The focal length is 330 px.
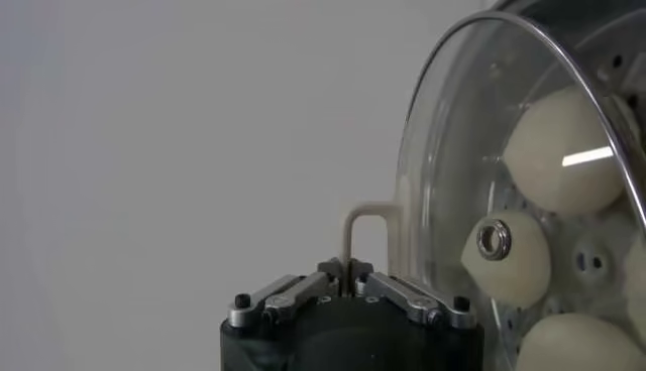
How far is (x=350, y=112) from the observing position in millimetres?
609

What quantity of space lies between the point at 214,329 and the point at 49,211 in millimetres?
334

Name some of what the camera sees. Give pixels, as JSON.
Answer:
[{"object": "handle", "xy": [368, 210]}, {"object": "lid", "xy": [445, 180]}]

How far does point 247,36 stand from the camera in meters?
0.599

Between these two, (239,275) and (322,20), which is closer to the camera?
(239,275)

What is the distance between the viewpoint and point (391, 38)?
2.083ft

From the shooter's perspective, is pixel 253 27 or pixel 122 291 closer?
pixel 122 291

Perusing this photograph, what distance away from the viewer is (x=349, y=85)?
2.023 feet

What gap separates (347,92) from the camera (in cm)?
61.4

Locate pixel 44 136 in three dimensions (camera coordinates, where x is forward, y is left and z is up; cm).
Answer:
(54.8, 46.7, 8.4)

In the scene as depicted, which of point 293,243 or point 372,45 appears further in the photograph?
point 372,45

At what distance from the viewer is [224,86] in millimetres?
587

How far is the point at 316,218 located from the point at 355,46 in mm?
331

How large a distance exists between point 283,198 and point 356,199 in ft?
0.424

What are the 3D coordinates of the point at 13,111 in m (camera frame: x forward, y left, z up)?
(0.547, 0.517, 0.125)

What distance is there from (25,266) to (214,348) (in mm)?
335

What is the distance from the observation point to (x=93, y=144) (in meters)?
0.555

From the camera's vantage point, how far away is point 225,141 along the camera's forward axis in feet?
1.899
